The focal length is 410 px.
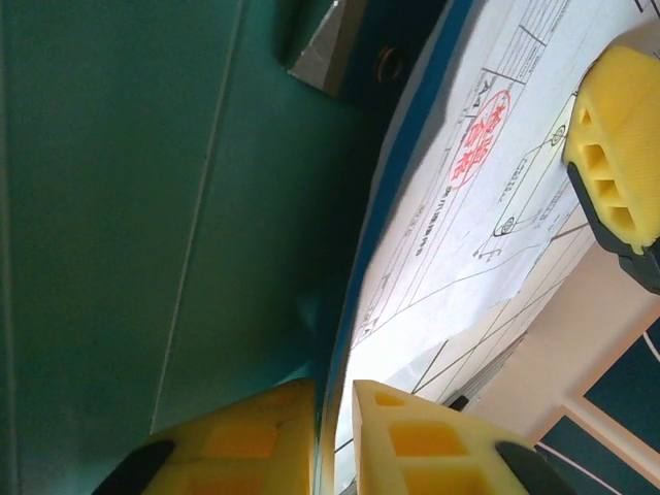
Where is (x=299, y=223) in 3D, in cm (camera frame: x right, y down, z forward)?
(-0.5, -0.5, 7.0)

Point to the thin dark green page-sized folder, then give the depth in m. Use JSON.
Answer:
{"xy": [125, 206], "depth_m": 0.045}

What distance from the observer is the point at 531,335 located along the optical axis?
0.63 metres

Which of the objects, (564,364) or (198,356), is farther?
(564,364)

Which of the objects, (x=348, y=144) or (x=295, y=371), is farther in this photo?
(x=295, y=371)

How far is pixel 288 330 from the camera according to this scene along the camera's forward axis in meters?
0.09

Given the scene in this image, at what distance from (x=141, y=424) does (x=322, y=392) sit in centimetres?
3.7

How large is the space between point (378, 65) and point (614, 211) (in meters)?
0.13

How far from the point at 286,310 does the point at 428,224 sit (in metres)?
0.04

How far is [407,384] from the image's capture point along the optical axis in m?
0.22

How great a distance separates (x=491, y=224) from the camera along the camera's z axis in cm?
14.3

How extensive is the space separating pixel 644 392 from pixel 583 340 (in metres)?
0.09

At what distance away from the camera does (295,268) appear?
7.7 centimetres

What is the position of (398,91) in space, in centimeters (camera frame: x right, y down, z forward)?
(1.2, -2.6, 6.8)

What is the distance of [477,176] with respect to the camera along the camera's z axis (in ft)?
0.35

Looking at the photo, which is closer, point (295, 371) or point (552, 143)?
point (295, 371)

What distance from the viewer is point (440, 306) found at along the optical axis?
6.36 inches

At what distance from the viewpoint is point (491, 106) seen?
3.45 inches
